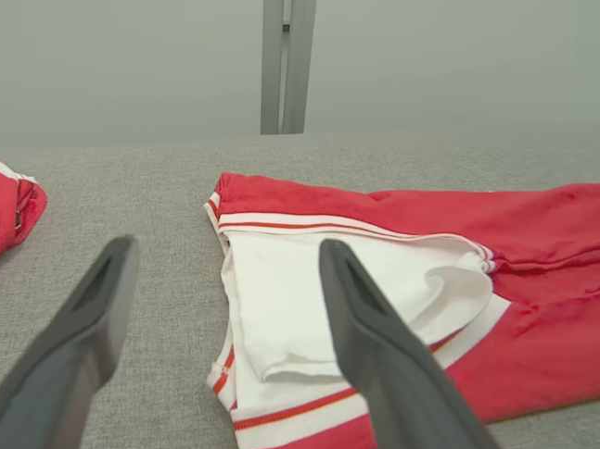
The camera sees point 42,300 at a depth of 0.245 m.
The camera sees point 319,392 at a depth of 0.203 m.
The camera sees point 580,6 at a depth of 0.825 m.
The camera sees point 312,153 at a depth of 0.442 m.
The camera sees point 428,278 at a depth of 0.238 m.
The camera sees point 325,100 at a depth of 0.802 m.
